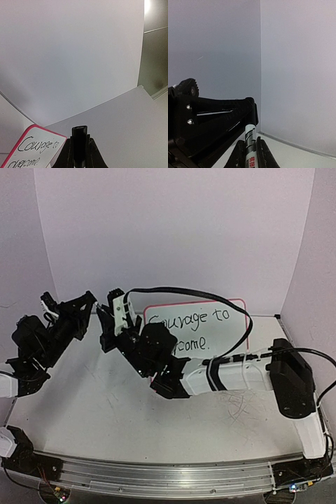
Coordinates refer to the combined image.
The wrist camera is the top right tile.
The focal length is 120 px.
Operator: Depth of the marker located at (x=250, y=134) from the viewer? Report lengths in meters. A rough figure will do. Tell me briefly.
Robot: It's roughly 0.09m from the lens.
